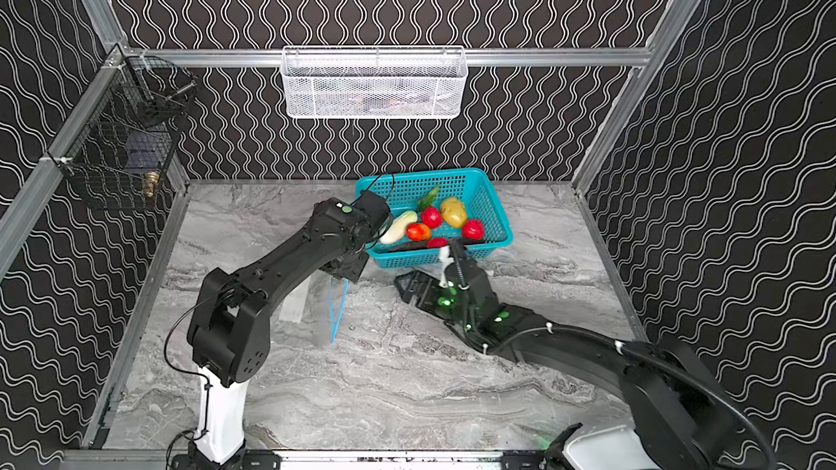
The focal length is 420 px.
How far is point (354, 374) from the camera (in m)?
0.882
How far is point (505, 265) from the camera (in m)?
1.055
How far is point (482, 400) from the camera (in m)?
0.850
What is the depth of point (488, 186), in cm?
108.5
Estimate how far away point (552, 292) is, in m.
1.003
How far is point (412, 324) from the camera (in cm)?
95.4
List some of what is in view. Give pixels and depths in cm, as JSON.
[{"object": "dark red apple toy", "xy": [432, 218], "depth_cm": 107.8}, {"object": "red orange tomato toy", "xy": [416, 231], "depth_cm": 104.5}, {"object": "yellow potato toy", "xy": [453, 212], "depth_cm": 110.3}, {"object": "green leafy vegetable toy", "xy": [427, 201], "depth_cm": 111.6}]
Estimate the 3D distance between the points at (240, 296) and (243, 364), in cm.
8.4
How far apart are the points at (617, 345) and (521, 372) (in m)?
0.427
